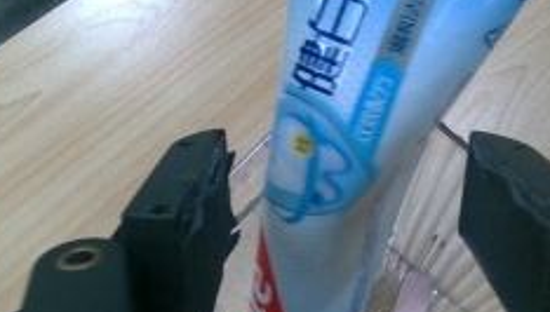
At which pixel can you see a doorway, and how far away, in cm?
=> Not visible.
At which pixel can you see a toothpaste tube, and how far away, in cm?
=> <346, 188>, 11 cm
How far away does point <365, 99> sit from the point where this was shot?
=> 10 cm.
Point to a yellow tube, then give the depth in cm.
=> No yellow tube in view.
